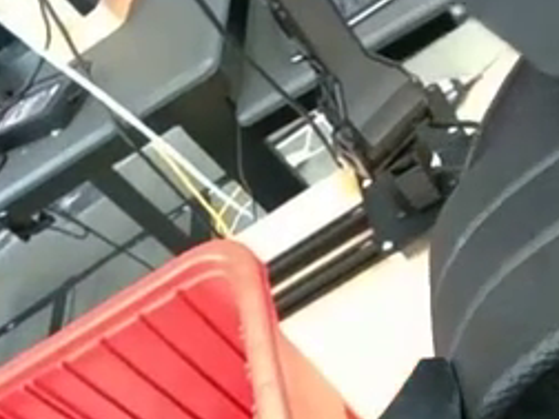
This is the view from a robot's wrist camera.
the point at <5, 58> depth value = 127.6 inches.
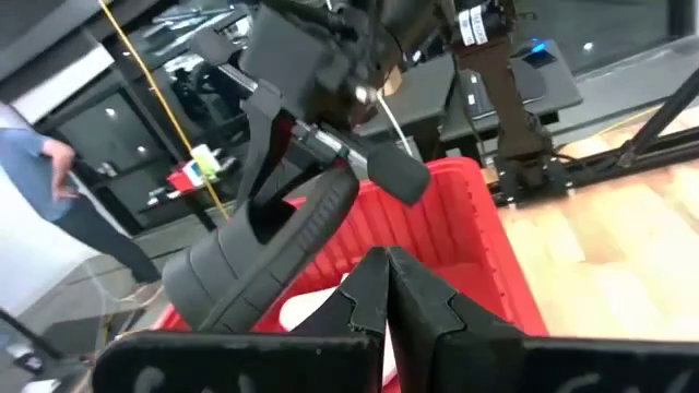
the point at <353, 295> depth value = 2.8 inches.
